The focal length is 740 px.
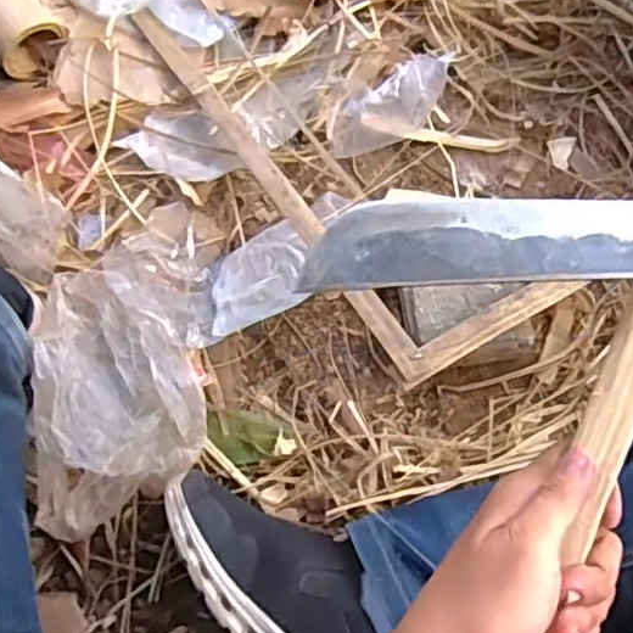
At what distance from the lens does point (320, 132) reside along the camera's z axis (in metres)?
0.73

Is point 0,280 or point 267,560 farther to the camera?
point 0,280

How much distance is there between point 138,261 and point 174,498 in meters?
0.23

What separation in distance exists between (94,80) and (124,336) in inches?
11.63

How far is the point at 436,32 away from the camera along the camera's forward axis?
29.05 inches

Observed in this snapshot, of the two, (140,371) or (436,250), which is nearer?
(436,250)

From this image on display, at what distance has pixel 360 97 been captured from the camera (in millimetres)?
675

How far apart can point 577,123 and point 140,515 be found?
540 mm

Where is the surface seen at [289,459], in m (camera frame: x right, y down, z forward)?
(-0.023, 0.124, 0.647)

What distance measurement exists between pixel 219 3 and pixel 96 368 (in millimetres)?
404

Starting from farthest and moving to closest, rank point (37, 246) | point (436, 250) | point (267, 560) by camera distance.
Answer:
1. point (37, 246)
2. point (267, 560)
3. point (436, 250)

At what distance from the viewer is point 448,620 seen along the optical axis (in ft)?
0.99

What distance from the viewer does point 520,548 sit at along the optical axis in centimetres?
30.2

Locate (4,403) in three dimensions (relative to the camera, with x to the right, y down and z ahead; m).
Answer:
(-0.256, 0.072, 0.625)

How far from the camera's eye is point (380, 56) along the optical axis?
2.375 ft

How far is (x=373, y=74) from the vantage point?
0.73 metres

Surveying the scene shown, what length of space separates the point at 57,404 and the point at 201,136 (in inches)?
11.36

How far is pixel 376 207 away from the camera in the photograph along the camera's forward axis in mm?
348

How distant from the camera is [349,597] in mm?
547

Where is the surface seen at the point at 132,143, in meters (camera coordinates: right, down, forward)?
(-0.178, -0.169, 0.733)

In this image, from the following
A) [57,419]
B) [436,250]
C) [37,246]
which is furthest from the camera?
[37,246]

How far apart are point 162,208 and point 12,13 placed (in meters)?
0.27

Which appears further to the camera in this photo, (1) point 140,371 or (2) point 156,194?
(2) point 156,194
